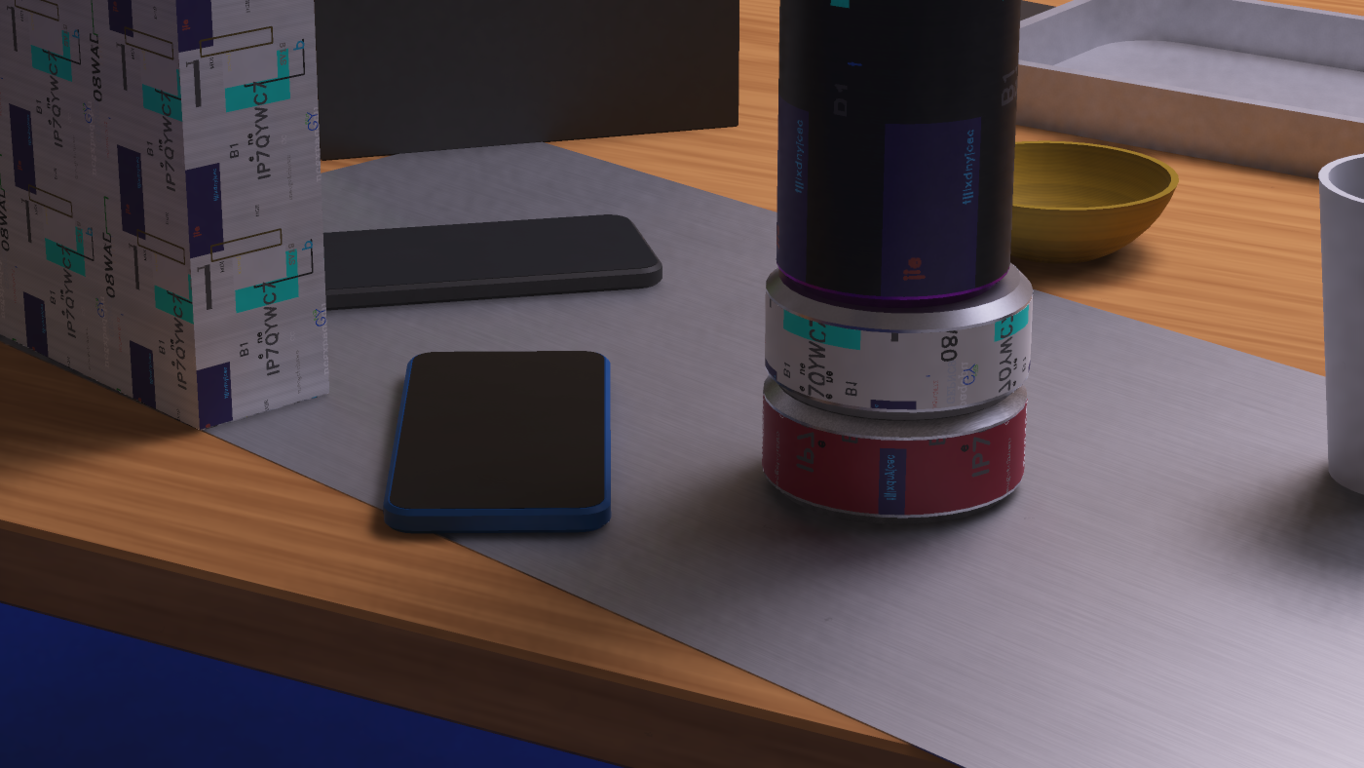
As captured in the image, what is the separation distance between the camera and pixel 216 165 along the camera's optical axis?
1.028 m

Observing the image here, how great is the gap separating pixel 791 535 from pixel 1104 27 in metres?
0.635

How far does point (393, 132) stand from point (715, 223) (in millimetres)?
173

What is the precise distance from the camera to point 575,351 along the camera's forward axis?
1.104 m

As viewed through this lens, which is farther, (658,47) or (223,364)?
(658,47)

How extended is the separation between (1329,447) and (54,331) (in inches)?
17.63

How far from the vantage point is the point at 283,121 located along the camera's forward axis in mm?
1041

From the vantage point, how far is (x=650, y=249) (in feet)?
3.982

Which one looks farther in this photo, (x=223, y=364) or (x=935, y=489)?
(x=223, y=364)

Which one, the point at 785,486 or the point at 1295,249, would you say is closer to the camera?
the point at 785,486

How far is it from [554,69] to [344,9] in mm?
99

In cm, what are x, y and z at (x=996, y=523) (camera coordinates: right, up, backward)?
(9.9, -4.4, -97.9)

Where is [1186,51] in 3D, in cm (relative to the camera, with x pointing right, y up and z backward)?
(24.8, 16.4, -153.0)

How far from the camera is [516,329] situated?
1150 mm

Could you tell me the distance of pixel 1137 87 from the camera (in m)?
1.373

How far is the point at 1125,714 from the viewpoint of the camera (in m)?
0.854

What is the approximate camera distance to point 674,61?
1.391m

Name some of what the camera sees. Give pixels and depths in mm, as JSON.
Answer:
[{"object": "phone", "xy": [502, 443], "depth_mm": 1020}]
